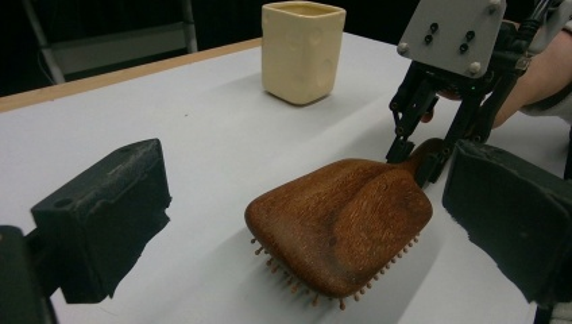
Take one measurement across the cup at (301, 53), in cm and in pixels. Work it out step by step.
Physical size ≈ 9.7 cm
Opposite edges: (262, 53), (339, 53)
Size in pixels = 339 - 262 = 77 px
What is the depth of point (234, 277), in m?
0.19
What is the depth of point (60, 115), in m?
0.34
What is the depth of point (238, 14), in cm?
236.6
